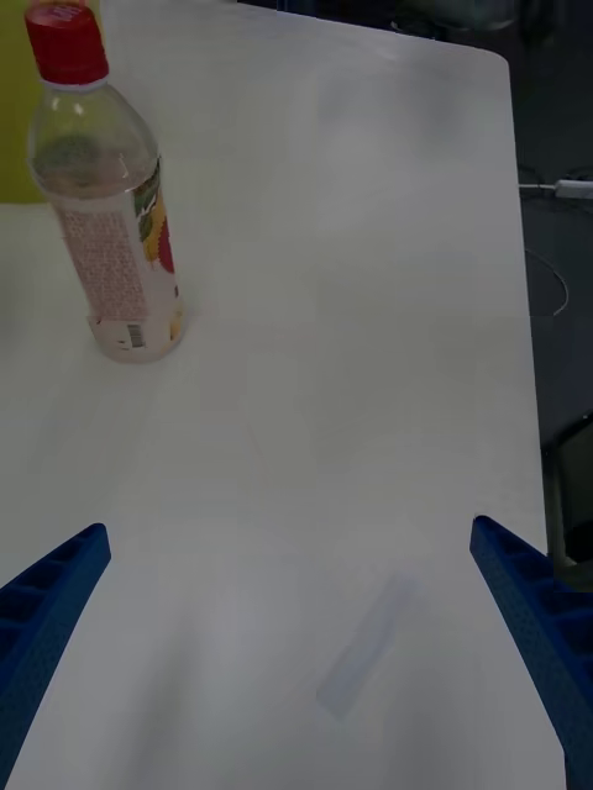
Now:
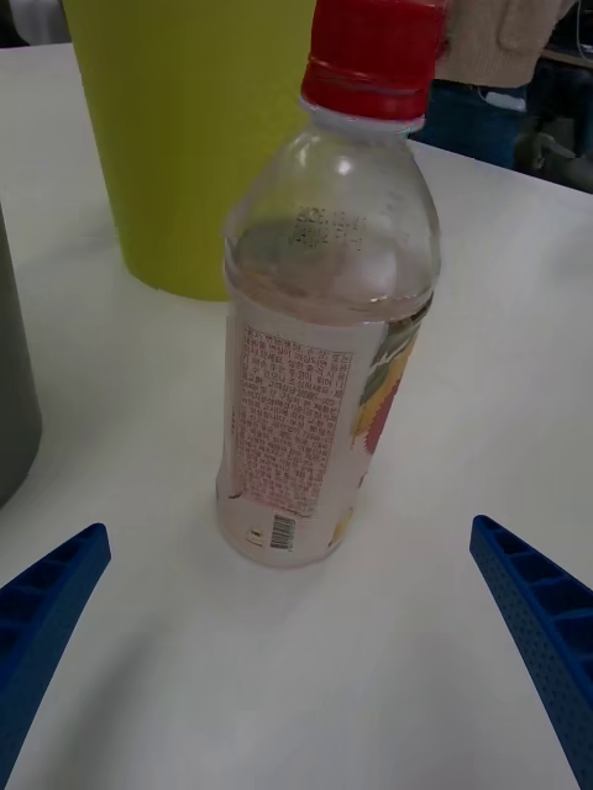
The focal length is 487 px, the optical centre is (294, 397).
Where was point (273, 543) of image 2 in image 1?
[134, 345]
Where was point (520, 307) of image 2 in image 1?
[296, 150]
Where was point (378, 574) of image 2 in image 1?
[209, 351]
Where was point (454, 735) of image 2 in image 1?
[260, 413]
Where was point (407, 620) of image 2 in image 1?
[229, 369]
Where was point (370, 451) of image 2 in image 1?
[169, 270]
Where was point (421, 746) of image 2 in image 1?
[243, 422]
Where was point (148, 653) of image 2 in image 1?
[79, 424]
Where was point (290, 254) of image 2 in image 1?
[67, 163]
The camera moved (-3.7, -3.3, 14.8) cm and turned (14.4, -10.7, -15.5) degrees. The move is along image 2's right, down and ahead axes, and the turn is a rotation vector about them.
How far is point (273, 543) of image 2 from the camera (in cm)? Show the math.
Same point in image 1: (134, 345)
Lens distortion: small
Corrected for the turn = (134, 345) rotated by (-14.4, 10.7, 15.5) degrees = (232, 439)
Shift in y = 439 - 543 = -104 px
Pixels from centre = 439 - 397 = 42 px
Depth = (focal length * move down - pixels from centre * move ahead) / shift = (487 * (-3.3) - 42 * 14.8) / (-104) = (-1607.1 - 621.6) / (-104) = -2228.7 / (-104) = 21.4 cm
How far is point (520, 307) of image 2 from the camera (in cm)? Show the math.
Same point in image 1: (296, 150)
Lens distortion: small
Corrected for the turn = (296, 150) rotated by (-14.4, 10.7, 15.5) degrees = (430, 304)
Shift in x = 430 - 520 = -90 px
Pixels from centre = 430 - 294 = 136 px
Depth = (focal length * move right - pixels from centre * move ahead) / shift = (487 * (-3.7) - 136 * 14.8) / (-90) = (-1801.9 - 2012.8) / (-90) = -3814.7 / (-90) = 42.4 cm
